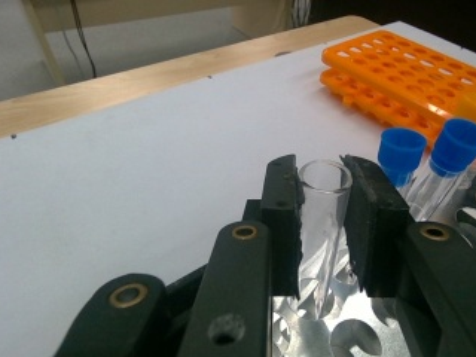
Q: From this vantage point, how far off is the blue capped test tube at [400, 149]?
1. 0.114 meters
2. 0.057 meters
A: 1.
